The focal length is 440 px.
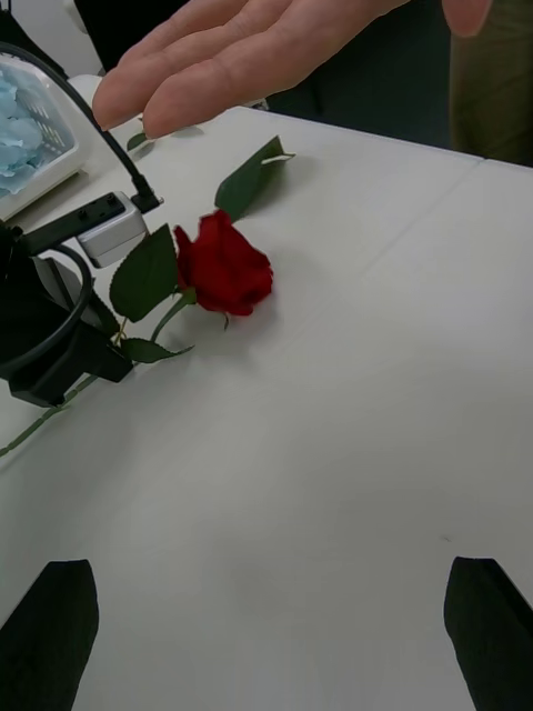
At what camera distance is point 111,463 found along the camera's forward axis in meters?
0.305

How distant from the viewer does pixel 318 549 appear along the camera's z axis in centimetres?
23.4

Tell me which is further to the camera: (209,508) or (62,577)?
(209,508)

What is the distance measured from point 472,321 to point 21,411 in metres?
0.355

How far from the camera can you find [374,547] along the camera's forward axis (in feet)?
0.743

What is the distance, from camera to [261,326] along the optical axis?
0.339m

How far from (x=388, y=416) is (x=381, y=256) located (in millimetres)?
142

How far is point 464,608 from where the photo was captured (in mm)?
94

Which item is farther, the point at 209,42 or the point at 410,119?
the point at 410,119

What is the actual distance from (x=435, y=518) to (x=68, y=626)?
19.2 cm

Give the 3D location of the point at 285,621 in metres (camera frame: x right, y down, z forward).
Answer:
(0.013, 0.133, 0.218)

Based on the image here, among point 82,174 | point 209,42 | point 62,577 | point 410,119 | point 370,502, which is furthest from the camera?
point 410,119

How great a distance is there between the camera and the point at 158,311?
0.385 meters

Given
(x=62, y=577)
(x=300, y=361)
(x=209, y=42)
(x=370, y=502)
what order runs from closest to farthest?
(x=62, y=577) → (x=209, y=42) → (x=370, y=502) → (x=300, y=361)

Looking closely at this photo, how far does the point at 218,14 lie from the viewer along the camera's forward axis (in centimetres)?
17.7

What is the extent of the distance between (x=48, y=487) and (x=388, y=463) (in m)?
0.235

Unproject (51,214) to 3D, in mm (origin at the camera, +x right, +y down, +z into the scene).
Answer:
(-269, -182, 556)

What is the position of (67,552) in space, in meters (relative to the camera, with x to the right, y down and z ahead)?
(-0.123, 0.124, 0.275)

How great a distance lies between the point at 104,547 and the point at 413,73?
2.324 m

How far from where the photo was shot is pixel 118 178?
22.08 inches

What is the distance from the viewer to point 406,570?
0.709ft

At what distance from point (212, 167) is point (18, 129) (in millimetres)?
260

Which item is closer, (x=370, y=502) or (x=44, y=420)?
(x=370, y=502)
